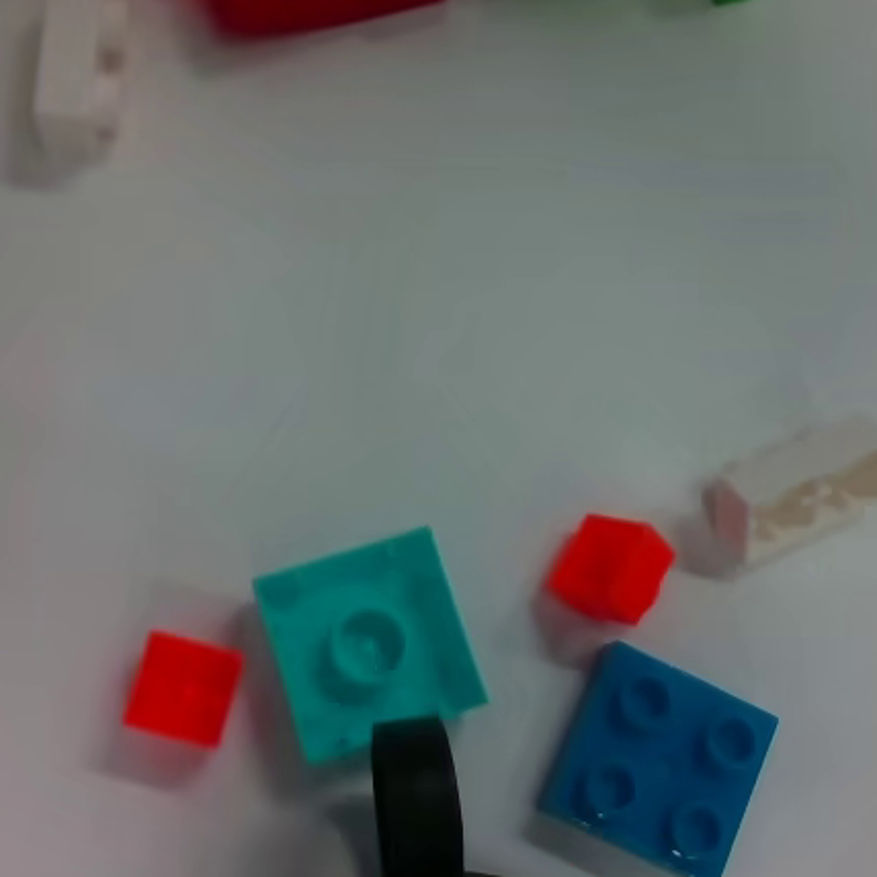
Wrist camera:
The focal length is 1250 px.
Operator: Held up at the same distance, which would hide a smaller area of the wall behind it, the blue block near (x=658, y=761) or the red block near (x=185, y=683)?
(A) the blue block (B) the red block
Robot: (B) the red block
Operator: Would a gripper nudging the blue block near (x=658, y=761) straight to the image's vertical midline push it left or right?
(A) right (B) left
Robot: (B) left
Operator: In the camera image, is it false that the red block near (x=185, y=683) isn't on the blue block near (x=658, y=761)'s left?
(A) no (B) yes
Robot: (B) yes
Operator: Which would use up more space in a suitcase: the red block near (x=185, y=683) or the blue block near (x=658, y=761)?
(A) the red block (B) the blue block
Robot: (B) the blue block
